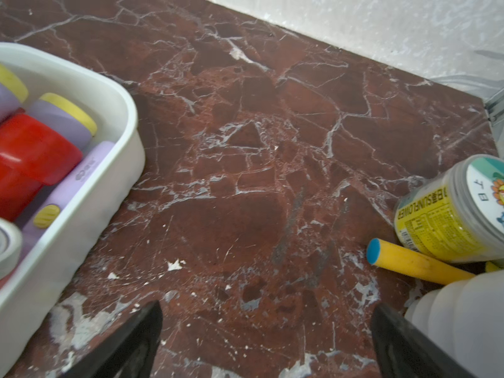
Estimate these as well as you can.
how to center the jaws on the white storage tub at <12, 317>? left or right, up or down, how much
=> left 0.154 metres, then down 0.034 metres
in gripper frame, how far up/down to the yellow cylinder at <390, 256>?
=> down 0.059 metres
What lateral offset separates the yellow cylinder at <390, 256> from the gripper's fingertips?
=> right 0.122 metres
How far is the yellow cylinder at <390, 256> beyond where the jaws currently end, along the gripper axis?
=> around 0.098 metres
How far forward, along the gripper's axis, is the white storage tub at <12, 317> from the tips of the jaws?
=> around 0.019 metres
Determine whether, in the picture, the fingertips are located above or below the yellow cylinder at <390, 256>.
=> below
